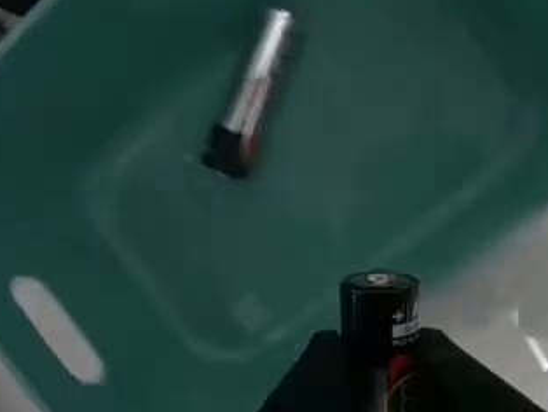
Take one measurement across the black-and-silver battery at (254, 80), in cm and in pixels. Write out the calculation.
Physical size ≈ 4.9 cm
Edge pixels: (224, 173), (279, 9)
Apparent size = √((279 - 224)² + (173 - 9)²) = 173 px
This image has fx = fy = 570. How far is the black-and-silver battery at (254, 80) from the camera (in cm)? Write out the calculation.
Depth = focal length × physical size / apparent size = 570 × 4.9 / 173 = 16.1 cm
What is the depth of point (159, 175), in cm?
17.3
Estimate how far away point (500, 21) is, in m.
0.159
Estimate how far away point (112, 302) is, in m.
0.172
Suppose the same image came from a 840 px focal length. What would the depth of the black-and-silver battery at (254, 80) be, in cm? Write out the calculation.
Depth = focal length × physical size / apparent size = 840 × 4.9 / 173 = 23.8 cm
